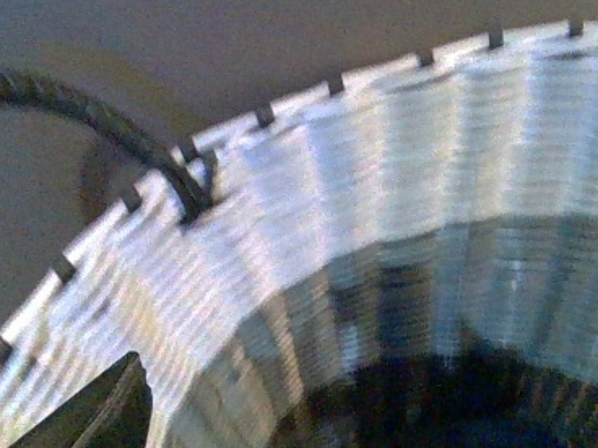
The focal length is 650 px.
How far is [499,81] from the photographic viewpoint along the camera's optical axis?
294mm

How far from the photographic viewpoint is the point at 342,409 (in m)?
0.434

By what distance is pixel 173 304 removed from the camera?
0.929 ft

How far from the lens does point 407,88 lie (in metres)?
0.286

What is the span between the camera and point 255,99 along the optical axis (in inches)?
11.48

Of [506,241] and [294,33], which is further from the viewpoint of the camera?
[506,241]

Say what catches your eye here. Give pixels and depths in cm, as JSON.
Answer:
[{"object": "woven basket", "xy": [511, 179], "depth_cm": 33.9}]

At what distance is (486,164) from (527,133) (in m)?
0.026

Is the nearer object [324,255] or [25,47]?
[25,47]

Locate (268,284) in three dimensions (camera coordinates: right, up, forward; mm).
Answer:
(-15, -32, 339)

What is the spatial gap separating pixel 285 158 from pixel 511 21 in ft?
0.387

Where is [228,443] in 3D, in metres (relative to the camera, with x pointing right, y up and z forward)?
(-0.038, -0.119, 0.355)

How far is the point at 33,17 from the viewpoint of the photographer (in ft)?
0.817

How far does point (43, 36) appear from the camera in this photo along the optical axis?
0.255 m

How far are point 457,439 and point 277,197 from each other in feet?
0.774

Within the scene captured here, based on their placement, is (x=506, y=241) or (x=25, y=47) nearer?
(x=25, y=47)

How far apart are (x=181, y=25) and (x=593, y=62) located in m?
0.186

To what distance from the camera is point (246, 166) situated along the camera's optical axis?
0.920 ft
